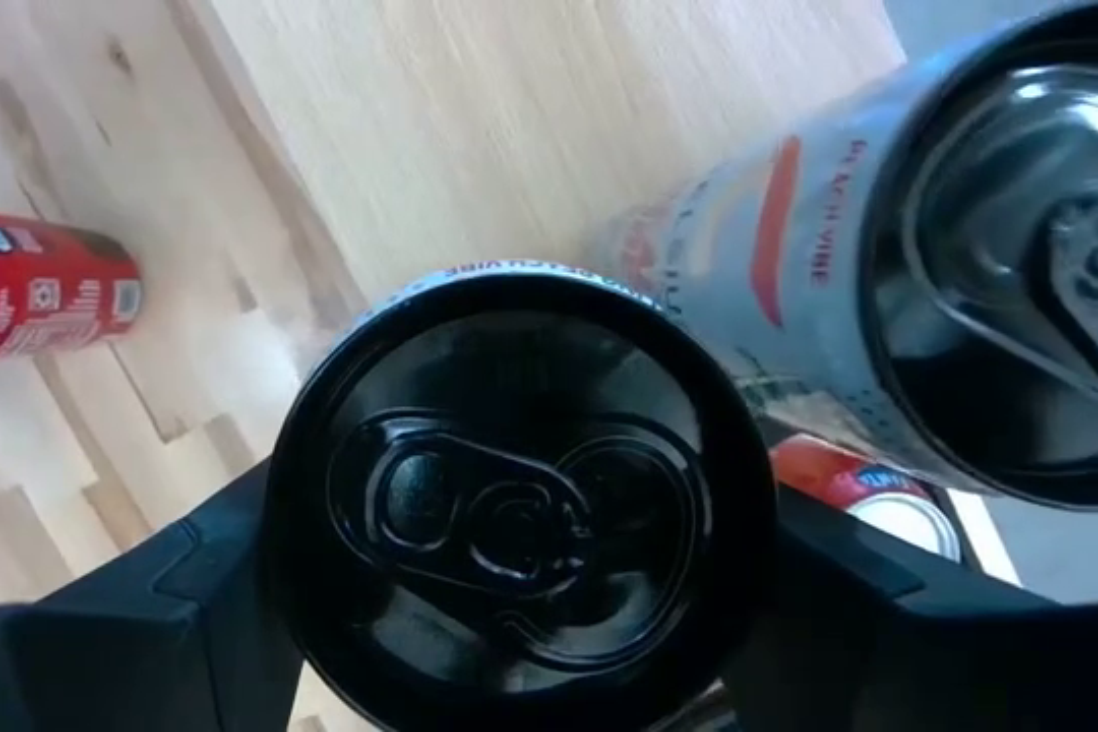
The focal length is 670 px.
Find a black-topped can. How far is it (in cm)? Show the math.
Position in the image: (519, 519)
Endpoints: (269, 495), (773, 495)
Span in the image = 773 − 269 = 504 px
Physical span ≈ 5.8 cm
Depth = focal length × physical span ÷ span in the image = 670 × 5.8 ÷ 504 = 7.7 cm
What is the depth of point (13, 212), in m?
0.37
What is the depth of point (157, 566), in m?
0.07
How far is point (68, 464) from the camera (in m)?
0.38
